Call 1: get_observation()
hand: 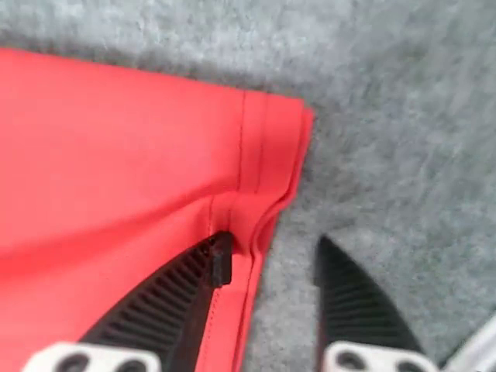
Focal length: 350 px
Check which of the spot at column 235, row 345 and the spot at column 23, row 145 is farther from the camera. spot at column 235, row 345
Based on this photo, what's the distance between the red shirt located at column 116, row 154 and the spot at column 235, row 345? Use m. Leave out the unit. 0.090
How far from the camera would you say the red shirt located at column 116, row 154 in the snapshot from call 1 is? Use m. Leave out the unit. 0.116
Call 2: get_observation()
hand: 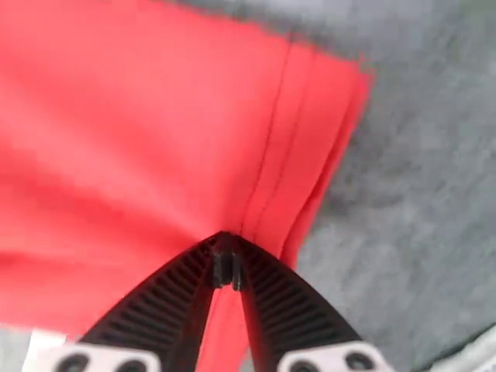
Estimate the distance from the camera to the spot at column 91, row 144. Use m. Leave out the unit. 0.111
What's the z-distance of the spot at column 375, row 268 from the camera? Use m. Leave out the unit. 0.135
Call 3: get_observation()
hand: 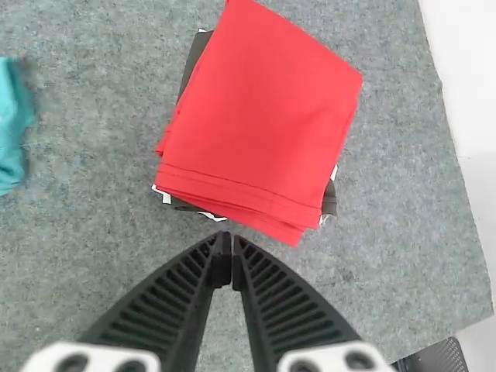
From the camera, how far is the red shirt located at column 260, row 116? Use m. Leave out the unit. 0.286
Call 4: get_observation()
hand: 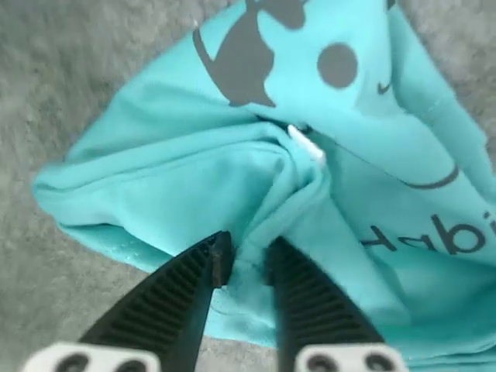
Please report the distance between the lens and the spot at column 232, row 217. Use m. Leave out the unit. 0.134
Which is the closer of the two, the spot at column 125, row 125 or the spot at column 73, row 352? spot at column 73, row 352
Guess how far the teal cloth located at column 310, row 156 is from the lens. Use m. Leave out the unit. 0.121
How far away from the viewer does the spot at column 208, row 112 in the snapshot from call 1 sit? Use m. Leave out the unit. 0.110
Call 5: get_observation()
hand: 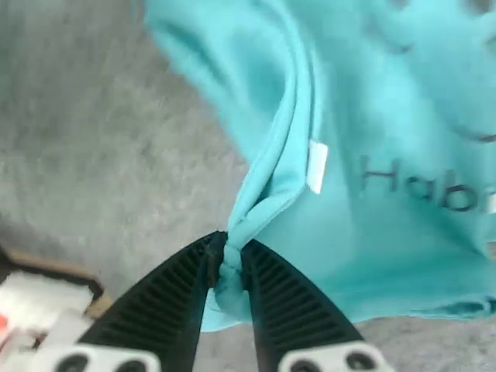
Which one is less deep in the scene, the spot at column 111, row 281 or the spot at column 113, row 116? spot at column 113, row 116
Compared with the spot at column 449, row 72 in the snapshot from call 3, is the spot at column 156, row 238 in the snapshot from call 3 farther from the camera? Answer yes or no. no
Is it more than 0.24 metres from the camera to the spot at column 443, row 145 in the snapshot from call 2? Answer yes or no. no
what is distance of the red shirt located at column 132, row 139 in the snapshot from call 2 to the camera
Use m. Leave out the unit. 0.109
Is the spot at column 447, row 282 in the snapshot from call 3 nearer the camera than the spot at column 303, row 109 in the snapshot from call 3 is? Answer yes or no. no
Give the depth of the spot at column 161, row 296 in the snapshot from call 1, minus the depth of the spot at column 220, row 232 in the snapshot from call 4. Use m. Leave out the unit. -0.037
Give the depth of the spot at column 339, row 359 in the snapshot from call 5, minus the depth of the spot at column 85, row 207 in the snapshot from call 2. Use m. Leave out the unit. -0.051
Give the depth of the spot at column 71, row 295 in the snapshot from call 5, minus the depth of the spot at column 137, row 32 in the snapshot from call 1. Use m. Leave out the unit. 0.134
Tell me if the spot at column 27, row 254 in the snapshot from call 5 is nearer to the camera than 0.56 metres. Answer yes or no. yes
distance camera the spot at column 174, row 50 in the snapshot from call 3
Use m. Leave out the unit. 0.332
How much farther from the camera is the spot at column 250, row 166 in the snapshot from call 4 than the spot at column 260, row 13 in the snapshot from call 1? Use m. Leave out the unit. 0.023
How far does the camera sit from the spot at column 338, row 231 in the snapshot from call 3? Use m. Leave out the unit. 0.372
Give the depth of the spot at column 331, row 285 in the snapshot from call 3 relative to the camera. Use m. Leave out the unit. 0.361
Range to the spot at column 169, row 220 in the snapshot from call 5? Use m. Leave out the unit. 0.214
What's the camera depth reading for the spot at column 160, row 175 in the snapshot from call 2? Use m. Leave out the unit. 0.115
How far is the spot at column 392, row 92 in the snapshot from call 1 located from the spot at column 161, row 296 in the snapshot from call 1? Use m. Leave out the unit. 0.093
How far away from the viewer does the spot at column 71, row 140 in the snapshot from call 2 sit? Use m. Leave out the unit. 0.111
